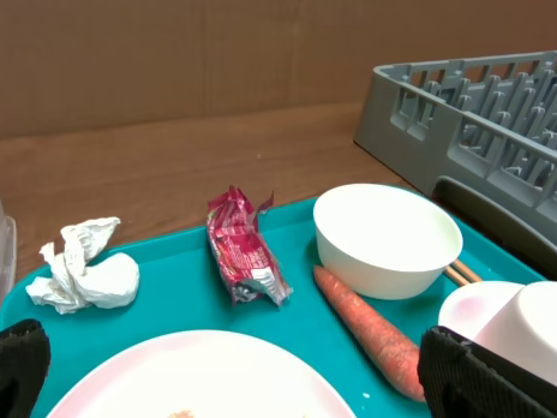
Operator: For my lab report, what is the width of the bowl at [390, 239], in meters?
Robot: It's about 0.11 m across.
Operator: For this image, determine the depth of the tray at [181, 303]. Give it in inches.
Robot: I'd estimate 12 in.
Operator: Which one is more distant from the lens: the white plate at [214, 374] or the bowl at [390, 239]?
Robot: The bowl is more distant.
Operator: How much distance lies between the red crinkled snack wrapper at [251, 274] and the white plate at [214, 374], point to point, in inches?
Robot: They're about 4 in apart.
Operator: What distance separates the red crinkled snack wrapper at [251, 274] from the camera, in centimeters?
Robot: I'd say 32 cm.
